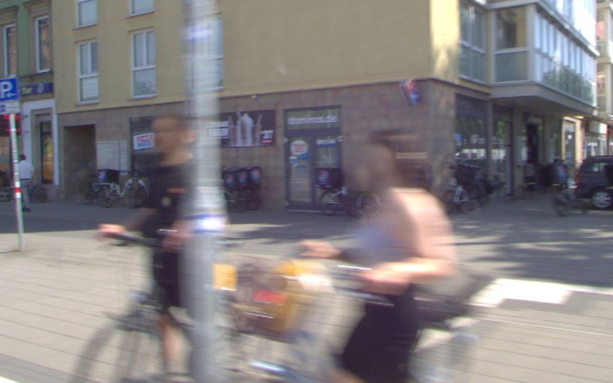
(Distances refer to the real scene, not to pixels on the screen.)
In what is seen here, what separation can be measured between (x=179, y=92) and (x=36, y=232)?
660 cm

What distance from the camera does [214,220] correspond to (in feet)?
9.24

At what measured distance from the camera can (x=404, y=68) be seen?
14128 millimetres

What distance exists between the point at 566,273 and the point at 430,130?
7.09m

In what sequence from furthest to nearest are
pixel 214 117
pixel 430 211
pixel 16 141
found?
pixel 16 141 → pixel 214 117 → pixel 430 211

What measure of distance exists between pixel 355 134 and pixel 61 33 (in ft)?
44.1

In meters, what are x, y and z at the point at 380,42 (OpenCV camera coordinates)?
(1.88, -3.63, 14.50)

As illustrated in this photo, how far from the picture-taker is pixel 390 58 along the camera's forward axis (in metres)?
14.3

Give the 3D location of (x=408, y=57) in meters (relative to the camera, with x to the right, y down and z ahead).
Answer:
(2.53, -3.18, 14.05)

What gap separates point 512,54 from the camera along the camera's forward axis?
671 inches

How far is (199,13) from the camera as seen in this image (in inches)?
109

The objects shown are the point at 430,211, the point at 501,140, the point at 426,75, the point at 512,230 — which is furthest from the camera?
the point at 501,140

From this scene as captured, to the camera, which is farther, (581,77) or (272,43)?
(581,77)

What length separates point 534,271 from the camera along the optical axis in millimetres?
7535

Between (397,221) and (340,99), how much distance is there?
1335cm

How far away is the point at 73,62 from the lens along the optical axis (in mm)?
21933

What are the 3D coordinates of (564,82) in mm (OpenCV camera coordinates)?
(9209, -3712, 19963)

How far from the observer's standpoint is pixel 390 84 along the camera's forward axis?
14.5m

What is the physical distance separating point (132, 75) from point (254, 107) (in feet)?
18.4

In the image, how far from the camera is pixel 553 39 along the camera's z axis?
18791mm

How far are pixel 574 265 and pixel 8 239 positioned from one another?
11.2 m

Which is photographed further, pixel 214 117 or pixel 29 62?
pixel 29 62

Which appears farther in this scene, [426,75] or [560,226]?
[426,75]
